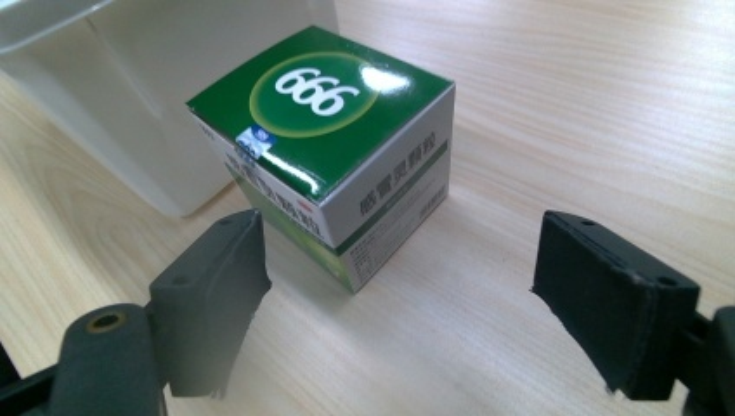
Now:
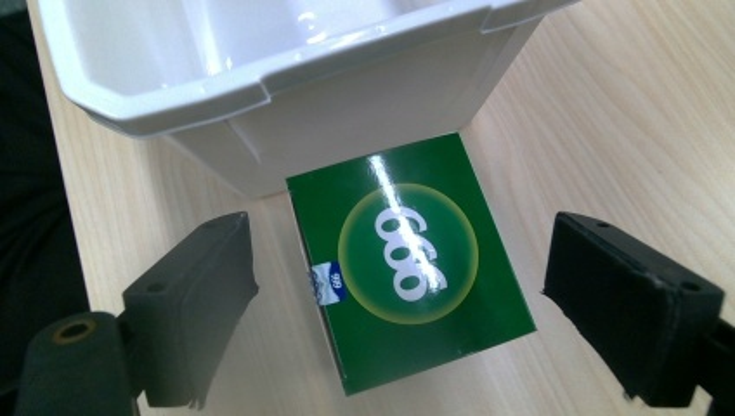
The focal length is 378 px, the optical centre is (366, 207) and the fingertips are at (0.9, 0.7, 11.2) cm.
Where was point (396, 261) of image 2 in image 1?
[307, 98]
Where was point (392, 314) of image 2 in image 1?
[322, 128]
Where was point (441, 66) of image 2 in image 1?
out of view
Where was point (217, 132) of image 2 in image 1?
[90, 52]
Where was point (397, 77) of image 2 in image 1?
out of view
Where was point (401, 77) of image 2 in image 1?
out of view
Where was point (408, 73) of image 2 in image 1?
out of view
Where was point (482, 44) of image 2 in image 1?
out of view
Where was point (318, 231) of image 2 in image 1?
[229, 115]
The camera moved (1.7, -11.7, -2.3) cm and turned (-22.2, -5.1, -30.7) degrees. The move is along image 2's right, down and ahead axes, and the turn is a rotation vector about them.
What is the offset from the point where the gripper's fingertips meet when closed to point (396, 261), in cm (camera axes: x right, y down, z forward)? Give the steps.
In image 1: (307, 98)
Lens distortion: small
Corrected for the turn = (307, 98) rotated by (22.2, 5.1, 30.7) degrees = (453, -93)
Shift in y = -93 − 261 = -354 px
Pixels from centre = -93 − 207 = -300 px
Depth = (focal length × move down − pixels from centre × move ahead) ÷ shift = (378 × (-11.7) − (-300) × (-2.3)) ÷ (-354) = (-4422.6 − 690) ÷ (-354) = -5112.6 ÷ (-354) = 14.4 cm
Right of the camera = (x − centre x) × depth ÷ focal length = (396 − 366) × 14.4 ÷ 378 = 1.1 cm
Down from the camera = (y − centre y) × depth ÷ focal length = (261 − 207) × 14.4 ÷ 378 = 2.1 cm
From the fingertips = (right, down, depth) − fingertips = (1.1, 2.1, 14.4) − (0.9, 0.7, 11.2) = (0.2, 1.4, 3.2) cm
Would the fingertips close on that exact spot? no
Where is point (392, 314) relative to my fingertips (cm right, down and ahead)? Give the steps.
In image 1: (322, 128)
Lens distortion: small
Corrected for the turn = (322, 128) rotated by (22.2, 5.1, 30.7) degrees = (448, -45)
Shift in y = -45 − 314 = -359 px
Pixels from centre = -45 − 207 = -252 px
Depth = (focal length × move down − pixels from centre × move ahead) ÷ shift = (378 × (-11.7) − (-252) × (-2.3)) ÷ (-359) = (-4422.6 − 579.6) ÷ (-359) = -5002.2 ÷ (-359) = 13.9 cm
Right of the camera = (x − centre x) × depth ÷ focal length = (392 − 366) × 13.9 ÷ 378 = 1.0 cm
Down from the camera = (y − centre y) × depth ÷ focal length = (314 − 207) × 13.9 ÷ 378 = 3.9 cm
From the fingertips = (right, down, depth) − fingertips = (1.0, 3.9, 13.9) − (0.9, 0.7, 11.2) = (0.1, 3.2, 2.7) cm
Would the fingertips close on that exact spot? no
